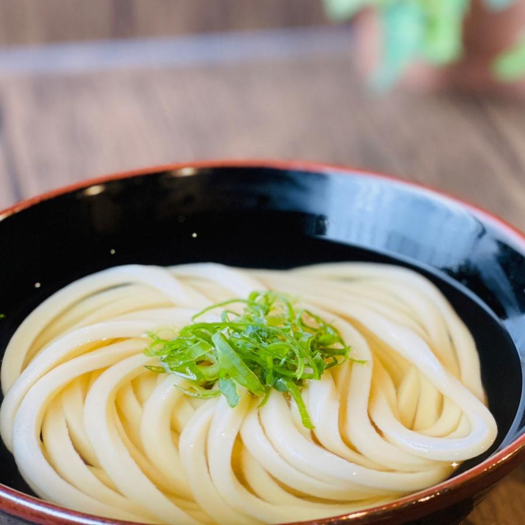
In the real scene, the green onion garnish located at x=251, y=351 and pixel x=478, y=410 are separated by 2.9 in, point to point.
Measured from the camera, the closer of the green onion garnish located at x=251, y=351 and pixel x=164, y=275 is the green onion garnish located at x=251, y=351.
Relative to the camera, pixel x=478, y=410 sits at a depth of 14.0 in.
The z-distance from the camera to pixel x=323, y=431 is 13.7 in.
The depth of pixel x=149, y=352 is 14.6 in.
The 3D distance between pixel x=164, y=275 and pixel x=149, y=352 comes to 2.0 in.
